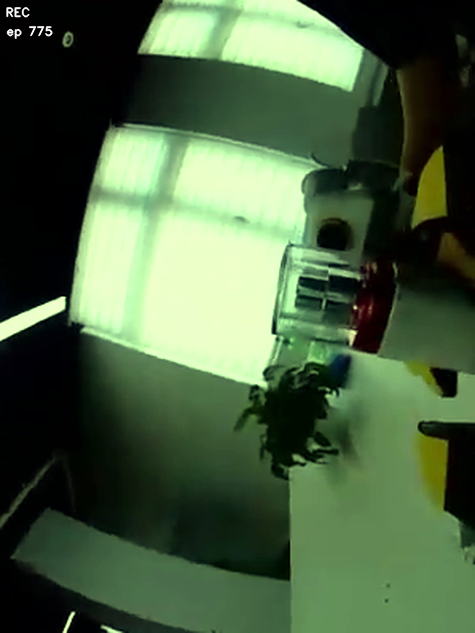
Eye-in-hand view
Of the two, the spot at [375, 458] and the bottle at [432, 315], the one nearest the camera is the bottle at [432, 315].
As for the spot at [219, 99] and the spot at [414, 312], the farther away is the spot at [219, 99].
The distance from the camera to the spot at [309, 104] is 7.0 ft.
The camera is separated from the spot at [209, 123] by 7.4 ft.
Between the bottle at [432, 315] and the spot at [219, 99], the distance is 8.8 ft.
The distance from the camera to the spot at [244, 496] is 9.6 ft.
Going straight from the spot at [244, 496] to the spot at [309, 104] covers 11.3 ft.
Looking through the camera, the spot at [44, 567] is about 6.3 ft away.
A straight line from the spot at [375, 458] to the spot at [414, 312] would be 2.6 ft long.
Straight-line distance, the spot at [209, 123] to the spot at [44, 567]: 12.6 ft.
